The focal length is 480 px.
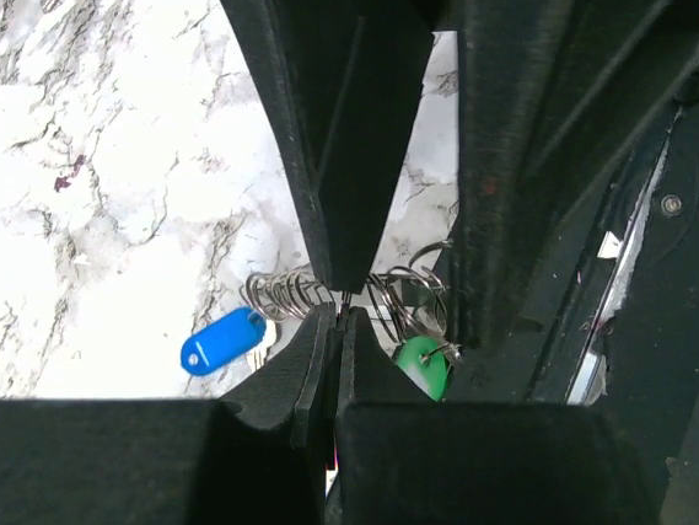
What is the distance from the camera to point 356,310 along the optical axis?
137mm

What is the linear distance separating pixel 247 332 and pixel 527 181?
190mm

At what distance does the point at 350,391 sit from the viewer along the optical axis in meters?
0.082

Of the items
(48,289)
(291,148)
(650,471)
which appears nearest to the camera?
(291,148)

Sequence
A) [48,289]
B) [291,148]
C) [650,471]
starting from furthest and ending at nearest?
[48,289], [650,471], [291,148]

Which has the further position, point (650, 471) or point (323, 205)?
point (650, 471)

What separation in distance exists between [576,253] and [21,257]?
0.308m

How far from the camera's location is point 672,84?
0.094 m

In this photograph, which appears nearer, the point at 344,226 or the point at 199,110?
the point at 344,226

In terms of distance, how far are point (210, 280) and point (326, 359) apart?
0.587 feet

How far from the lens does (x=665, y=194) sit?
26.6 centimetres

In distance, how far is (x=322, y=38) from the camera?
0.100m

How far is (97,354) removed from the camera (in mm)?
258

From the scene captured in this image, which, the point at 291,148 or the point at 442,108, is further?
the point at 442,108

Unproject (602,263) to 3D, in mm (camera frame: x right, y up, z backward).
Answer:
(141, -1, -263)

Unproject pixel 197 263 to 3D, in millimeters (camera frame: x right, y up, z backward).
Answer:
(-83, -1, -266)

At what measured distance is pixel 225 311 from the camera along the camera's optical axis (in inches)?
10.28

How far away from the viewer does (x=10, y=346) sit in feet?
0.851

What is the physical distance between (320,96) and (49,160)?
240 millimetres

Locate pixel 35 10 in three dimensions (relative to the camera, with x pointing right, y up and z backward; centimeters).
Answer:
(-19.1, 15.3, -29.2)

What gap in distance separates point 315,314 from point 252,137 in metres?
0.173

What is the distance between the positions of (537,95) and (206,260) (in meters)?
0.224

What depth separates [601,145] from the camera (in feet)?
0.315
